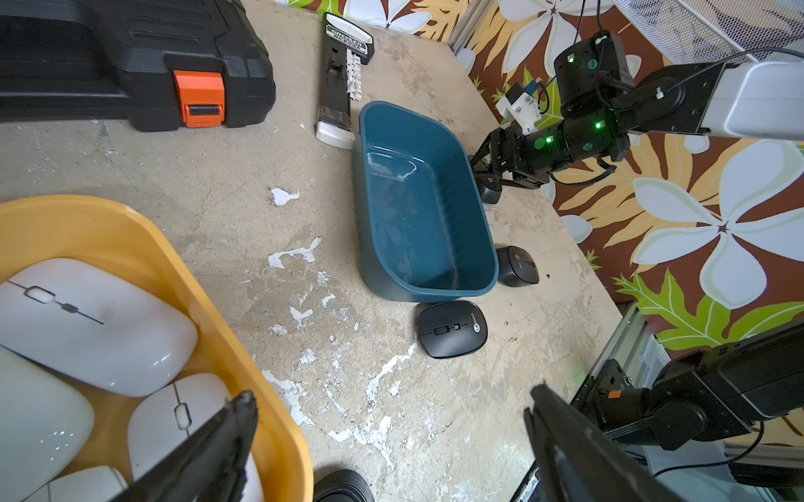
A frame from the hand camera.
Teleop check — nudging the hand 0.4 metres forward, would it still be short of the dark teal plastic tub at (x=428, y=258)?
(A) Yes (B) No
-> B
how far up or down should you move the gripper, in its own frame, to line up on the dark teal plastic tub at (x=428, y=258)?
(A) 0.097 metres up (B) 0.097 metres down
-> B
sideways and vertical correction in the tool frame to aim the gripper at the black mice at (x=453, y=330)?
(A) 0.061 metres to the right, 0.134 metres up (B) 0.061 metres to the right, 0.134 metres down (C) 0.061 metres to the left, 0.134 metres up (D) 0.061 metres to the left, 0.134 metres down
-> B
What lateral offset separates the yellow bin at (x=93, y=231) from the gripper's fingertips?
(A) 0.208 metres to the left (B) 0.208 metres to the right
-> A
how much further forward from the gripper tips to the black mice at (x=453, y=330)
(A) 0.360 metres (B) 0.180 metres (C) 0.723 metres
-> B
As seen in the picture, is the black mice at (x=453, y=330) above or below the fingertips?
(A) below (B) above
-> B
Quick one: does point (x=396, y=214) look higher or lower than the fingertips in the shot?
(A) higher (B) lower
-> A
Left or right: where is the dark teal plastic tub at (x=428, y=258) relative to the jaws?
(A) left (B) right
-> B
